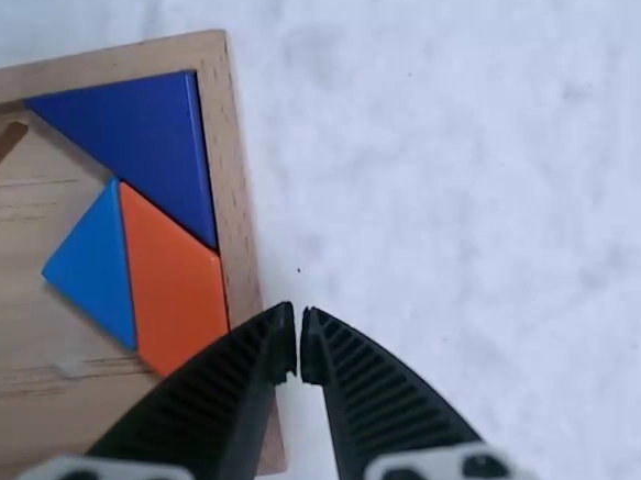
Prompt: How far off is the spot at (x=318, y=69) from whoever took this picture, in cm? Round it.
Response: 14 cm

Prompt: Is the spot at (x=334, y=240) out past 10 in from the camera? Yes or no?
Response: no

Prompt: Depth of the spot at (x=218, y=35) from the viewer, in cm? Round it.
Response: 13 cm

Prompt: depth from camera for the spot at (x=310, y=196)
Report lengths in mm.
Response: 141 mm

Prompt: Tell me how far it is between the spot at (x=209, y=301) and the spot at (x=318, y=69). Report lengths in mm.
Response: 72 mm

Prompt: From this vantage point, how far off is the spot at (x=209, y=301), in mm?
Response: 133 mm

